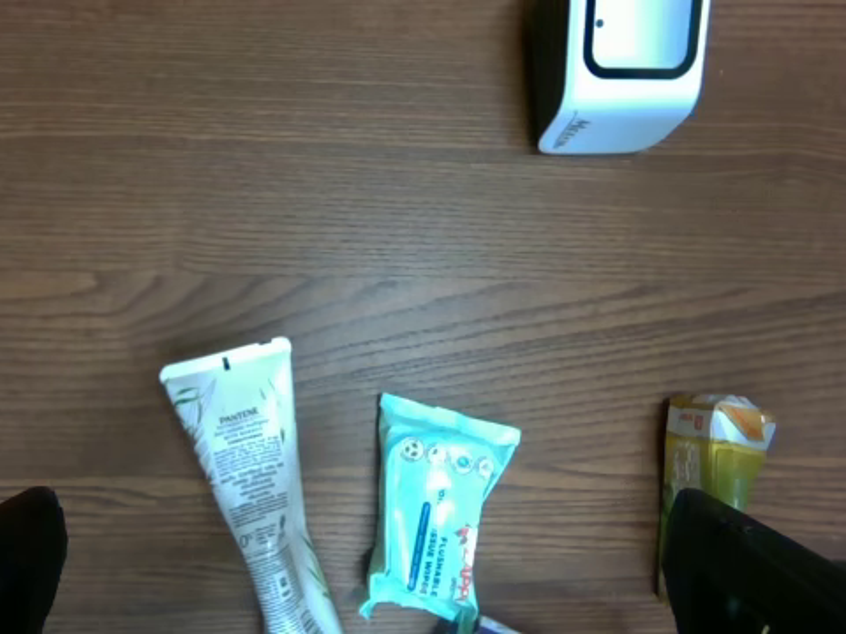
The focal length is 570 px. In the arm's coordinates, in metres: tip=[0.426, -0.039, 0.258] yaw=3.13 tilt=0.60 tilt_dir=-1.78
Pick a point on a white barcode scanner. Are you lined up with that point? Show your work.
White barcode scanner: at (617, 62)
Going straight down, the gripper lands at: (295, 431)
Error right in the image ≈ 0.182 m
Error up in the image ≈ 0.218 m
Image right, in the arm's axes = (cos(yaw), sin(yaw)) = (cos(3.13), sin(3.13)) = (-1.000, 0.012)
Image up, in the arm's axes = (-sin(yaw), cos(yaw)) = (-0.012, -1.000)
Move = error right · image right + error up · image up = 0.182 · (-1.000, 0.012) + 0.218 · (-0.012, -1.000) = (-0.185, -0.216) m
Goal = tip + move = (0.426, -0.039) + (-0.185, -0.216) = (0.241, -0.255) m
Distance to move = √((-0.185)² + (-0.216)²) = 0.284 m
Lined up (within 0.02 m)? 0.284 ≥ 0.02, so no
